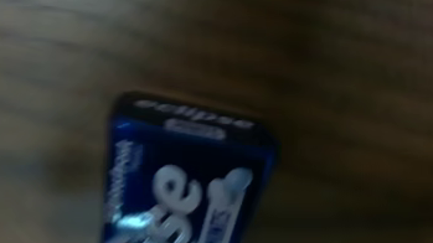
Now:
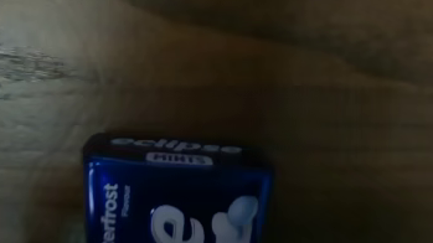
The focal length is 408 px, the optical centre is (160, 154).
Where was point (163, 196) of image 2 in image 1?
moved
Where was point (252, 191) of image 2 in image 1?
on the gripper
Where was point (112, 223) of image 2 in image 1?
moved
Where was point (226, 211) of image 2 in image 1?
moved
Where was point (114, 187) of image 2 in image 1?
moved
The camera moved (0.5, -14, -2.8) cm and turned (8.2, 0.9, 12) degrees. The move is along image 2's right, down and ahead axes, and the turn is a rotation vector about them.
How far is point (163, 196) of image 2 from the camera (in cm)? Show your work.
Same point in image 1: it moved, so can't triangulate
Depth ≈ 8.0 cm
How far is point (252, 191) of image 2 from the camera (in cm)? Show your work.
Same point in image 1: it moves with the camera, so can't triangulate
Depth ≈ 8.0 cm
